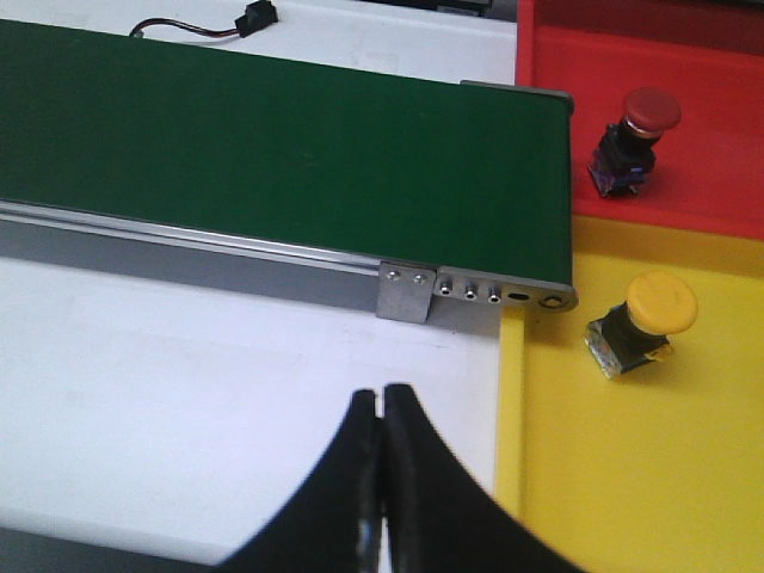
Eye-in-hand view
1. If the yellow tray near 633,470 were shoved to the right across the picture, would it head toward the middle or the edge?
the edge
2. The yellow button near 661,301 lands on which side, right or left, if the image is flipped top-to-bottom?
right
3. If the yellow tray near 633,470 were pushed a little toward the left edge of the frame, would it get farther from the centre?
no
